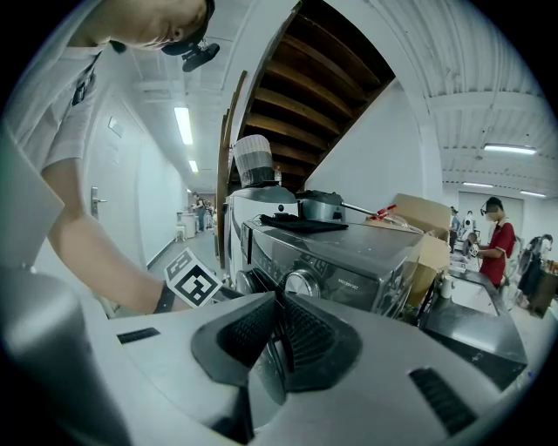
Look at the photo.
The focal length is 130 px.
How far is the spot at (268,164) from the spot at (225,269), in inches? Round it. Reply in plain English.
The Euclidean distance from the spot at (268,164) to the spot at (225,269) measures 64 in.
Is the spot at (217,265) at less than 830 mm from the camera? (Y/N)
N
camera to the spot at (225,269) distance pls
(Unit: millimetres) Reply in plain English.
The spot at (225,269) appears at a camera distance of 1885 mm.
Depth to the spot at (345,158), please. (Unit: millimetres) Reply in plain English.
In camera coordinates, the spot at (345,158) has a depth of 1516 mm.
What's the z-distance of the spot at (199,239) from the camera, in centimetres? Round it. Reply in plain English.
From the lens, the spot at (199,239) is about 337 cm away.
